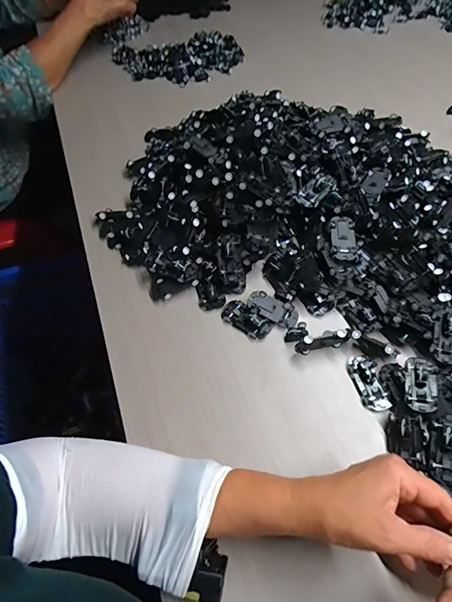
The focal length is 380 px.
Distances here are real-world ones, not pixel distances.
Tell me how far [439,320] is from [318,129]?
319 mm

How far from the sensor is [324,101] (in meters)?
0.727

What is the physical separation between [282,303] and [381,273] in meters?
0.125

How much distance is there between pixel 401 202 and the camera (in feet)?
1.610

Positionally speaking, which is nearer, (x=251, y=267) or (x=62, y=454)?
(x=62, y=454)

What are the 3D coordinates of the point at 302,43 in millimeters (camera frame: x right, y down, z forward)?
(172, -571, 876)

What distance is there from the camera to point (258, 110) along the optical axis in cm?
58.0

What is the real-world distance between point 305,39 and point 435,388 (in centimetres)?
84.6

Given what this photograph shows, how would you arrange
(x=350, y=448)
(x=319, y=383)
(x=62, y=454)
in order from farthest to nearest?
(x=319, y=383) > (x=350, y=448) > (x=62, y=454)

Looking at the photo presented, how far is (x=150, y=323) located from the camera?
48.9 cm

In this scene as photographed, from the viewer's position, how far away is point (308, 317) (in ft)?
1.549

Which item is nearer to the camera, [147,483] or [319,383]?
[147,483]

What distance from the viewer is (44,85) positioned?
852 millimetres

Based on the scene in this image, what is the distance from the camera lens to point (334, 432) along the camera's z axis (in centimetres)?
38.9

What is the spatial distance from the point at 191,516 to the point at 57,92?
3.016ft

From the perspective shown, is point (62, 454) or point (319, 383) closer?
point (62, 454)

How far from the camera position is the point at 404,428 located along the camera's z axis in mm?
367

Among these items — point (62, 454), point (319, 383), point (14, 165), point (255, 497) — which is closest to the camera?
point (255, 497)

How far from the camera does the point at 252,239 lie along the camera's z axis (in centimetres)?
49.0

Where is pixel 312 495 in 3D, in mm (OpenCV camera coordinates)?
(67, 151, 286)

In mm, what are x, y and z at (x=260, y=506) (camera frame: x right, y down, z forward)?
(27, 163, 294)

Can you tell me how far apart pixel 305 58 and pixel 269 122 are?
40.3 centimetres

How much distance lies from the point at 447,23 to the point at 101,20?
76.0cm
